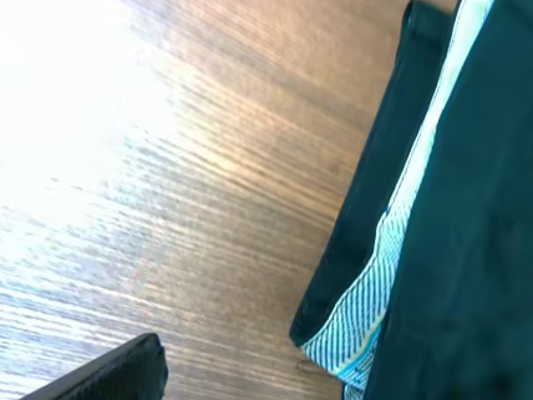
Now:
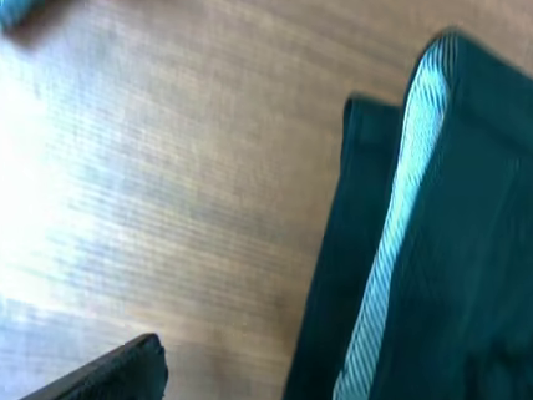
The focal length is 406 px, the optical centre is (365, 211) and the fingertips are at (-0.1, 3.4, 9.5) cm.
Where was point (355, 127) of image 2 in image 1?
[414, 20]
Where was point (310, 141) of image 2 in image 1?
[371, 41]
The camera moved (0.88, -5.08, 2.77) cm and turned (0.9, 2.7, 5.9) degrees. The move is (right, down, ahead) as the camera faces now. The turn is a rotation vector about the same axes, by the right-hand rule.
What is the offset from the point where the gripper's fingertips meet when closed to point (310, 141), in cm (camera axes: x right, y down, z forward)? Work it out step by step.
Same point in image 1: (371, 41)
Lens distortion: small
Corrected for the turn = (371, 41) rotated by (-0.9, -2.7, -5.9) degrees = (335, 49)
Shift in y = 49 - 141 = -92 px
Pixels from centre = 49 - 211 = -162 px
Depth = (focal length · move down - pixels from centre · move ahead) / shift = (406 · (-5.08) - (-162) · 2.77) / (-92) = (-2062.48 - (-448.74)) / (-92) = -1613.74 / (-92) = 17.5 cm
Right of the camera = (x - centre x) · depth / focal length = (310 - 365) · 17.5 / 406 = -2.4 cm
Down from the camera = (y - centre y) · depth / focal length = (141 - 211) · 17.5 / 406 = -3.0 cm
Offset = (right, down, depth) - fingertips = (-2.4, -3.0, 17.5) - (-0.1, 3.4, 9.5) = (-2.3, -6.4, 8.0) cm
Is that point where the fingertips would close? no
